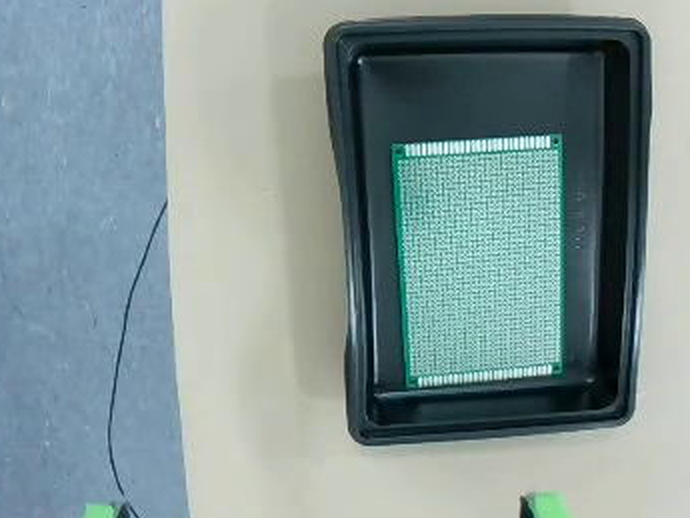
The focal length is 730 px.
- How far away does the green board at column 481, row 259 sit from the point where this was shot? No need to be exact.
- 335 millimetres
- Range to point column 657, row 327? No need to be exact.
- 347 millimetres
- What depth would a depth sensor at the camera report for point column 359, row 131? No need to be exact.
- 308 millimetres
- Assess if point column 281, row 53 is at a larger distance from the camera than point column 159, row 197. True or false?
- false
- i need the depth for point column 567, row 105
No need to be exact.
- 315 millimetres
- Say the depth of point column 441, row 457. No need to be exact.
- 362 millimetres
